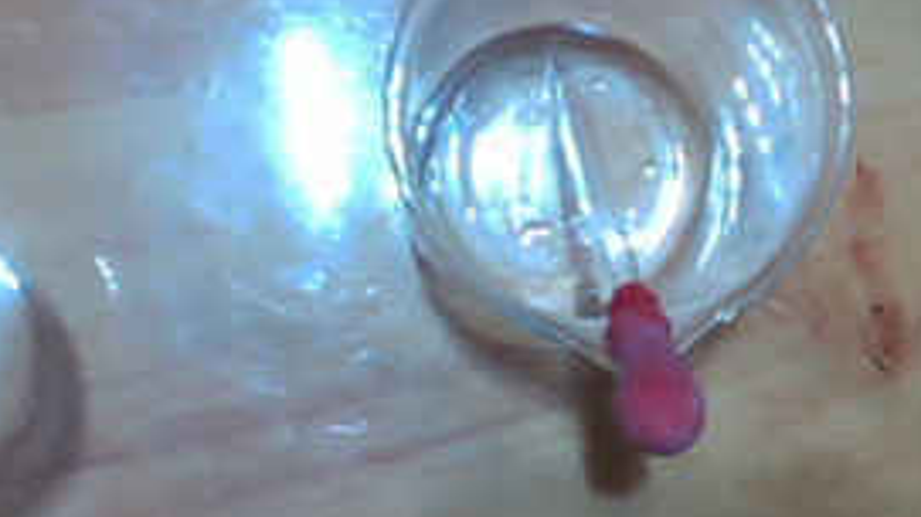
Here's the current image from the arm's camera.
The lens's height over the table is thirty-six centimetres.
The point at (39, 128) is zero centimetres above the table.
